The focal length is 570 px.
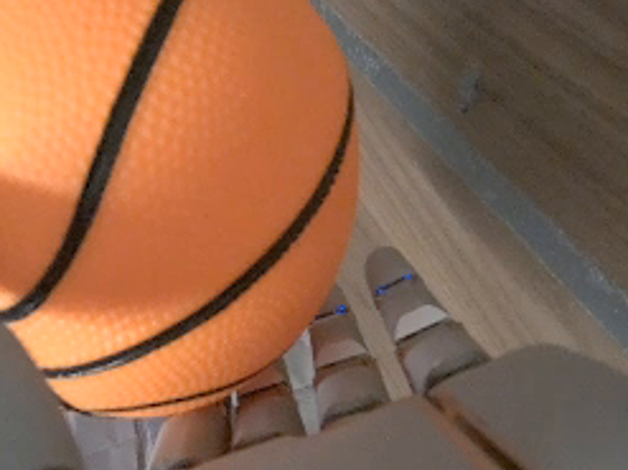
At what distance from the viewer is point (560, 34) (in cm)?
23.1

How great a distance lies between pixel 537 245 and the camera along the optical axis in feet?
0.880

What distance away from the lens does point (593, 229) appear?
24.0 centimetres

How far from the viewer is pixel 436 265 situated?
1.133ft

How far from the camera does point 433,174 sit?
1.071ft

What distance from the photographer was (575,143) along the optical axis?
0.777 feet

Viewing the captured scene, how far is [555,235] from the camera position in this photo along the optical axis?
25.8 cm

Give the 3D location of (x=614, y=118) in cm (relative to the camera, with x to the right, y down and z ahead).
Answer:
(9.4, -3.3, 22.1)

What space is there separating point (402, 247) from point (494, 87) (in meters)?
0.128

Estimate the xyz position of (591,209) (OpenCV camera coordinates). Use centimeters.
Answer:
(9.6, -0.6, 23.9)

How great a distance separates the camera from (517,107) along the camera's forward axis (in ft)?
0.850

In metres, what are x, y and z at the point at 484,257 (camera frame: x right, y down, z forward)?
(0.078, 0.012, 0.304)

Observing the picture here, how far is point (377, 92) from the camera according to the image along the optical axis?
355 mm
